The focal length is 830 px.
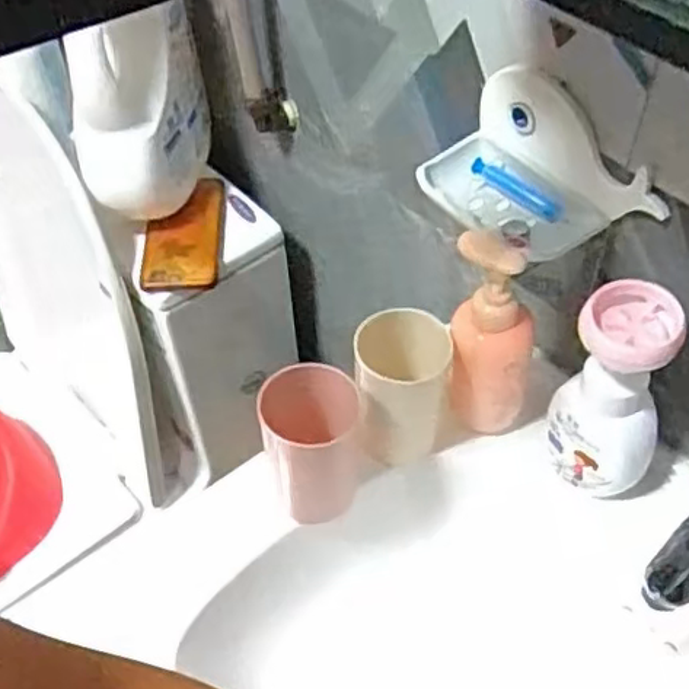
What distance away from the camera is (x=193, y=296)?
83.9 cm

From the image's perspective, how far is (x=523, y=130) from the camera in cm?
59.9

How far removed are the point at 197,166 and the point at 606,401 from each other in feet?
1.636

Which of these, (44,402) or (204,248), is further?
(44,402)

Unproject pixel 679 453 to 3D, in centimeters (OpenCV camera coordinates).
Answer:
(26.5, 8.7, 64.1)

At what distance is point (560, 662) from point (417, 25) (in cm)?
51.0

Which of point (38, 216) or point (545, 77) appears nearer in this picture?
point (545, 77)

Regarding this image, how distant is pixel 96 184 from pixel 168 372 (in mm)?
202

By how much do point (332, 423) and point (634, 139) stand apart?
10.93 inches

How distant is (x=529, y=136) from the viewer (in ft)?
1.965

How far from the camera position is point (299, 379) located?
591 millimetres

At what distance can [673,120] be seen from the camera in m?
0.503

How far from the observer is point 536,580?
675 mm

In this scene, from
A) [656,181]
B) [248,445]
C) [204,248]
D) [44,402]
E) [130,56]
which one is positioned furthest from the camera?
[44,402]

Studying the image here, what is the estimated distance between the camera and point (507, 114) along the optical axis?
1.979 feet

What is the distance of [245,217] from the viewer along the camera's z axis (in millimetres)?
894

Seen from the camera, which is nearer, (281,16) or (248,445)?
(281,16)

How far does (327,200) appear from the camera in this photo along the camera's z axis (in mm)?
896

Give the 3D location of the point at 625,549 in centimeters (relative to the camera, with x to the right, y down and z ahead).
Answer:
(22.6, 16.5, 64.0)

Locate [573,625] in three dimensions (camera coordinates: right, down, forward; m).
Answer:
(0.190, 0.234, 0.656)

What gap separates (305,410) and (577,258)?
0.231 metres

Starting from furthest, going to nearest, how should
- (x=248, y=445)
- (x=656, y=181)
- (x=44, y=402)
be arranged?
(x=44, y=402)
(x=248, y=445)
(x=656, y=181)

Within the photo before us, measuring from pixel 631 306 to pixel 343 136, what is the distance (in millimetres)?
361
